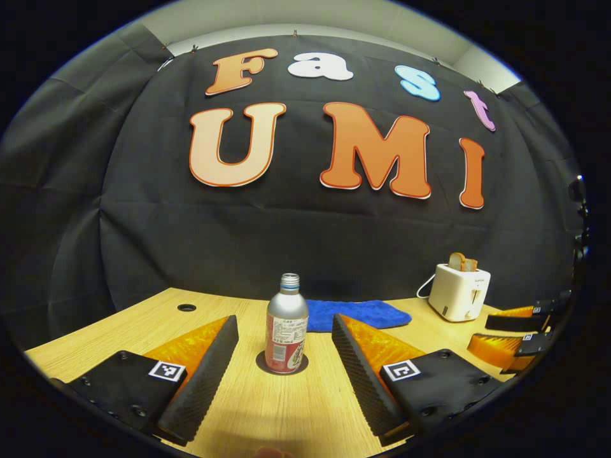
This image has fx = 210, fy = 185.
- camera-to-point at (373,230) distance: 58 cm
- the point at (427,282) depth estimate: 63 cm
- the point at (427,282) / the point at (297,121) distance: 75 cm
- estimated depth of the point at (395,266): 61 cm
